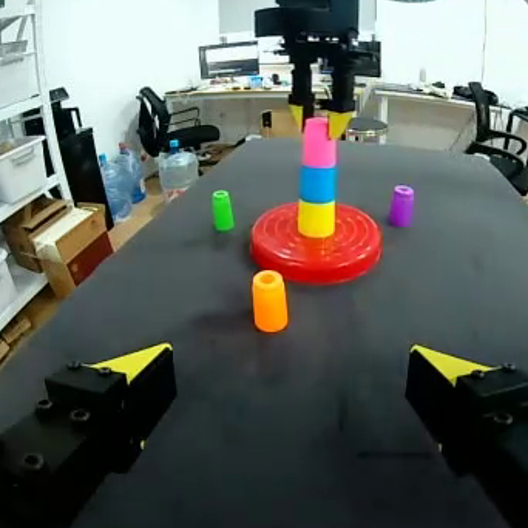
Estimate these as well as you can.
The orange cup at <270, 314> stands 53 millimetres high.
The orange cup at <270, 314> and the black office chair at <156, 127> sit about 2638 millimetres from each other.
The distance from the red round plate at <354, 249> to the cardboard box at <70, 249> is 1430 millimetres.
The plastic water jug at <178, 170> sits 2134 millimetres from the camera.
